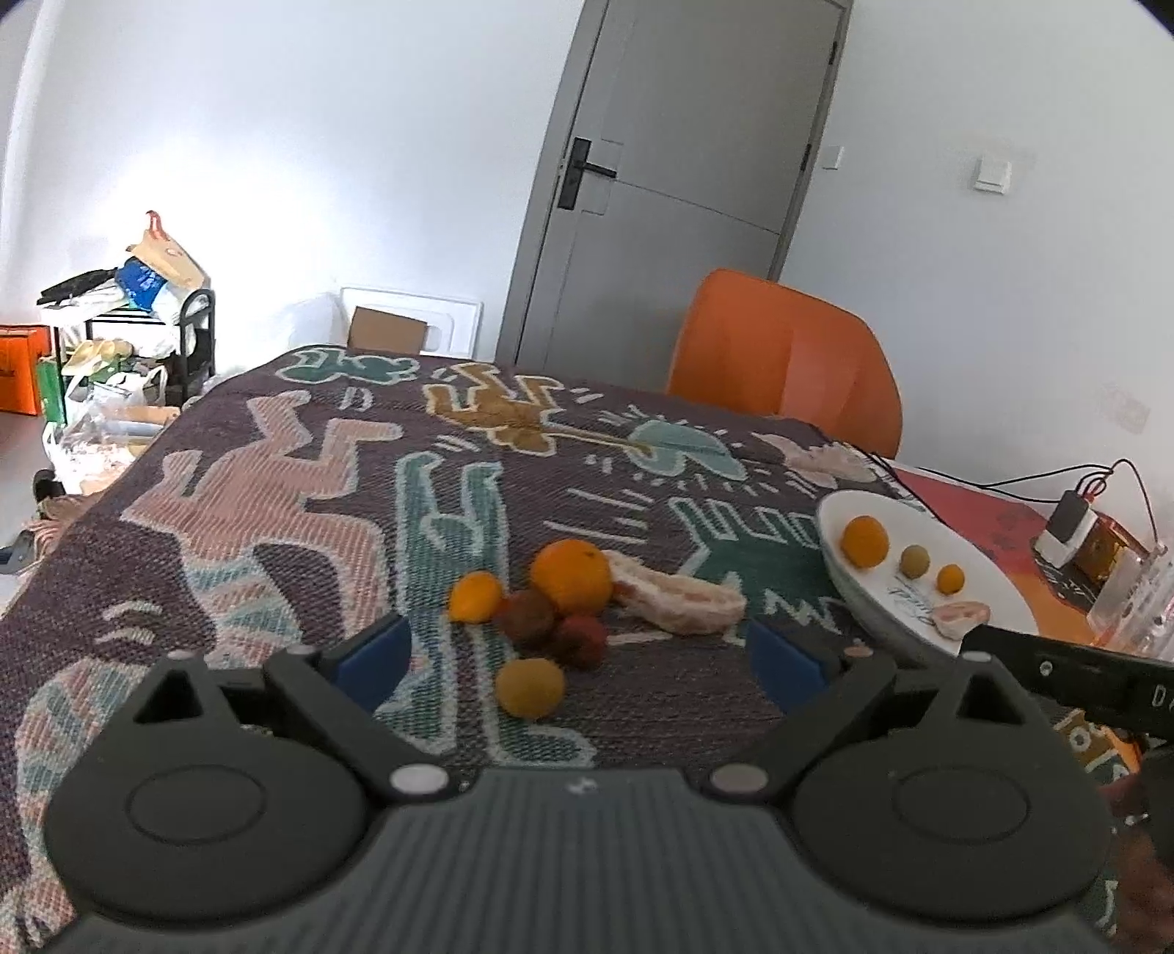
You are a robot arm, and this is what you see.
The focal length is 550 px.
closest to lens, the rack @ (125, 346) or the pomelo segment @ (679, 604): The pomelo segment
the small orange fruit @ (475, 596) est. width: 0.025 meters
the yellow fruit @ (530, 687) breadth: 0.028 meters
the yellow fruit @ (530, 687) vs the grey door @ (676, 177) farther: The grey door
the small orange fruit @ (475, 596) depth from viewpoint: 0.239 meters
